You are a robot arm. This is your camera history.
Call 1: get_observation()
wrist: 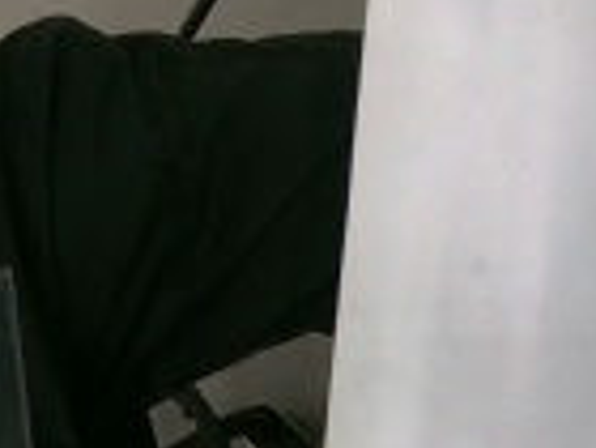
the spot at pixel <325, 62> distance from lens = 43 cm.
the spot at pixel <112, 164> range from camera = 43 cm.
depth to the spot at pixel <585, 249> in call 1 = 27 cm.
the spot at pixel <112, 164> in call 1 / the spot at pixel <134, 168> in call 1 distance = 1 cm.
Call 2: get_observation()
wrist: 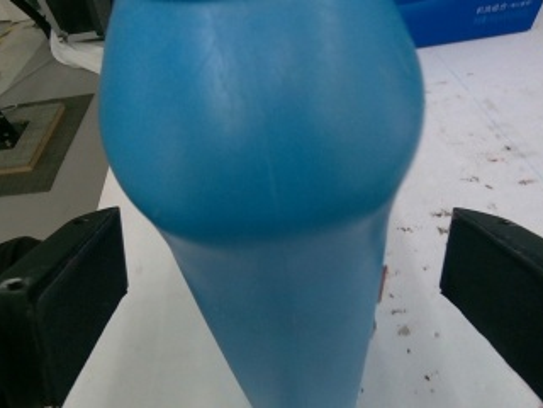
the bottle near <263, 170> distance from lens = 4 cm.
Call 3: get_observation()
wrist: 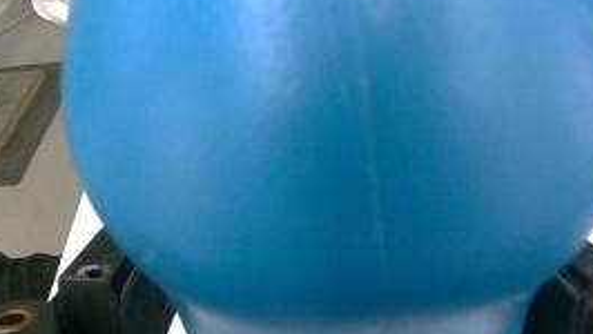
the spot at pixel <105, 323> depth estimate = 7 cm.
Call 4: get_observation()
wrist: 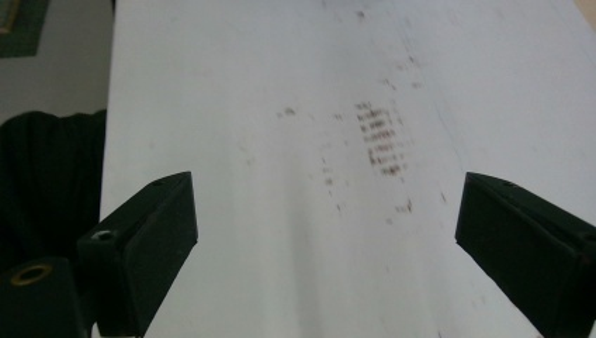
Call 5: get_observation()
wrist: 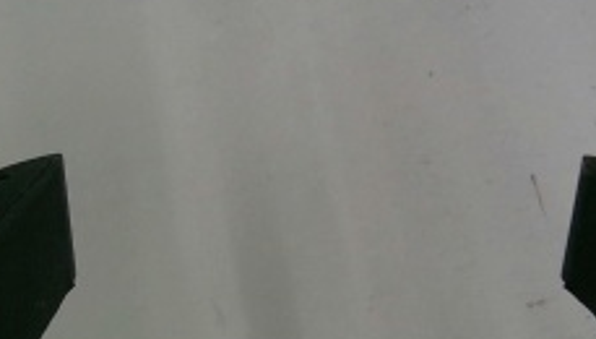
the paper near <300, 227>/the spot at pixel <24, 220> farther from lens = The paper near <300, 227>.
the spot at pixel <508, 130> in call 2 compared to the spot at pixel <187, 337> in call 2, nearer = The spot at pixel <187, 337> in call 2.
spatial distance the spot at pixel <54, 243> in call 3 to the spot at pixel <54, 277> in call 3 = 82 cm.
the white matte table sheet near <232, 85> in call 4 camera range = 29 cm.
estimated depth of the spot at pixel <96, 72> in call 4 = 109 cm.
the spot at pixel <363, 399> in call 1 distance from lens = 26 cm.
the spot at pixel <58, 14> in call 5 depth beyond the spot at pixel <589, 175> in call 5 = 13 cm.
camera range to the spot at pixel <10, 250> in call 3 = 110 cm.
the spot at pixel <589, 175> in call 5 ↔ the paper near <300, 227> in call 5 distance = 13 cm.
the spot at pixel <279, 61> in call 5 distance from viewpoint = 22 cm.
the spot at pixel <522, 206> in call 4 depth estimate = 7 cm.
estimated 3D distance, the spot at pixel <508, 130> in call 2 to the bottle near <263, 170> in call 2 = 29 cm.
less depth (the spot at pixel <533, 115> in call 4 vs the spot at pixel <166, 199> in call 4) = The spot at pixel <166, 199> in call 4.
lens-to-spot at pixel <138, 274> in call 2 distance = 22 cm.
